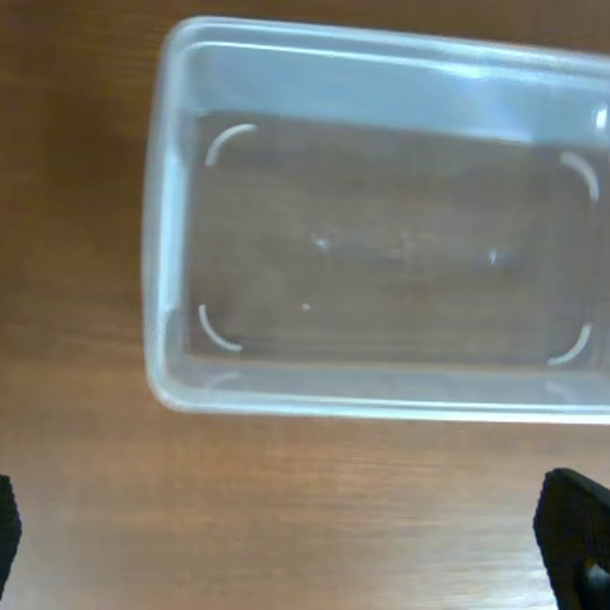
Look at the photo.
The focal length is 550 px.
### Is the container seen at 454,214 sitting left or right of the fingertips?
Right

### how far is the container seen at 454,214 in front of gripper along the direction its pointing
29.6 cm

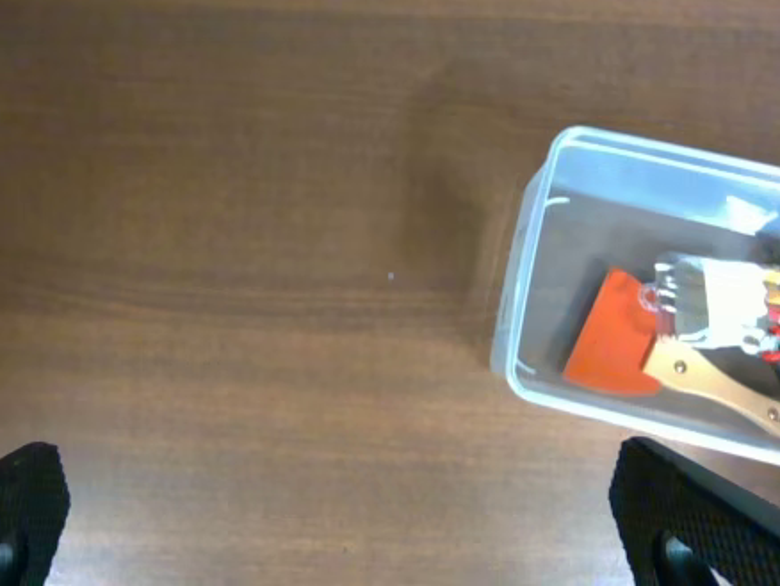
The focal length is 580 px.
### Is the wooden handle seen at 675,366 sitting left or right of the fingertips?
Right

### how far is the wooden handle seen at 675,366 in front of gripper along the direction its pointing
29.3 cm

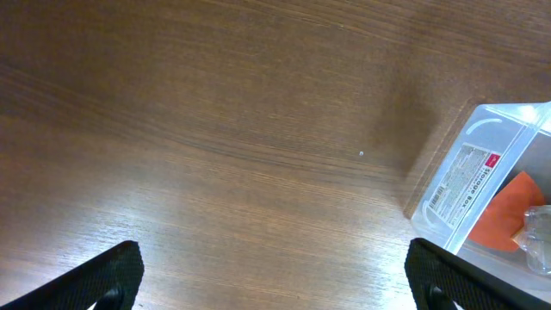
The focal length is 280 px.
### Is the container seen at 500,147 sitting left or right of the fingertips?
Right

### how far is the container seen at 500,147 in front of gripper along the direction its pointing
15.3 cm

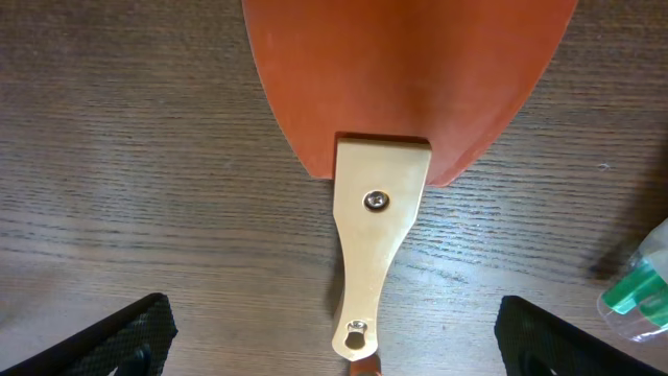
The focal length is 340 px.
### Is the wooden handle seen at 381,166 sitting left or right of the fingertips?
Right

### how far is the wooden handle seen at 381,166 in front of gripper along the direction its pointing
4.5 cm

